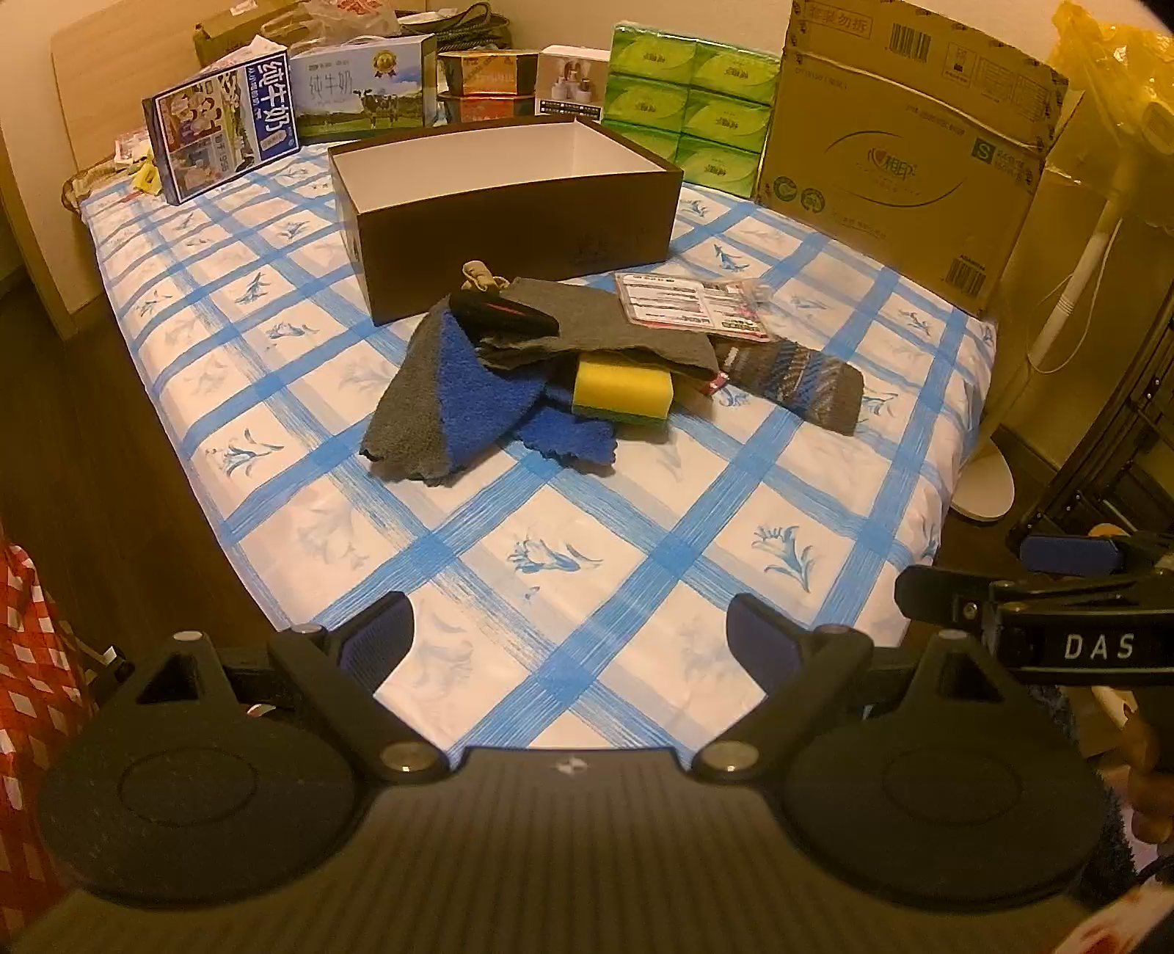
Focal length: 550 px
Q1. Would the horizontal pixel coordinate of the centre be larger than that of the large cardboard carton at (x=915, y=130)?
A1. No

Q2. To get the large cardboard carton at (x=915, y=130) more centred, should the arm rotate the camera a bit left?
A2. No

